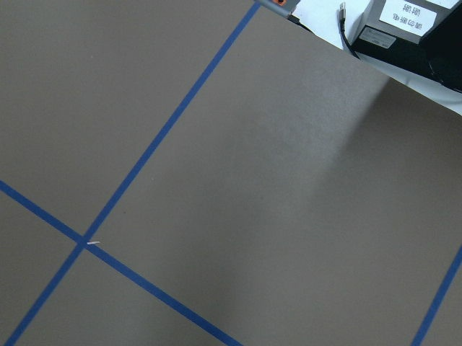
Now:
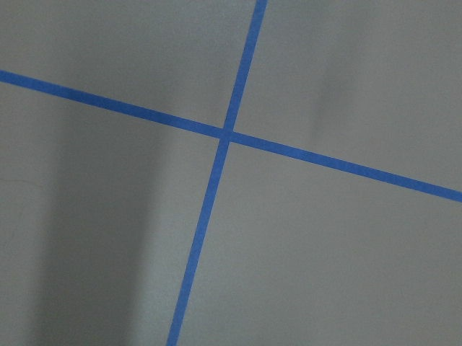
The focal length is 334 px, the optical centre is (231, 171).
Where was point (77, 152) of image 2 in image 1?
out of view
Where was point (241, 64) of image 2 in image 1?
out of view
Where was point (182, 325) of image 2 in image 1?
out of view
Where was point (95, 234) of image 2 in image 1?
out of view
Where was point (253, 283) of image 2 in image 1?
out of view
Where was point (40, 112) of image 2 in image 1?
out of view
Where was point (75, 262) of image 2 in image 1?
out of view
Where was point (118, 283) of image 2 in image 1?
out of view
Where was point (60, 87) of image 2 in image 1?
out of view
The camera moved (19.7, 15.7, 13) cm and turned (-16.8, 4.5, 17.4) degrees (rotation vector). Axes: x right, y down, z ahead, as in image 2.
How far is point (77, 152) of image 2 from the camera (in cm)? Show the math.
In image 1: out of view, so can't triangulate
Estimated depth ≈ 31.0 cm
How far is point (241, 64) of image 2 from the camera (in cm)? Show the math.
In image 1: out of view, so can't triangulate
Estimated depth ≈ 31.4 cm
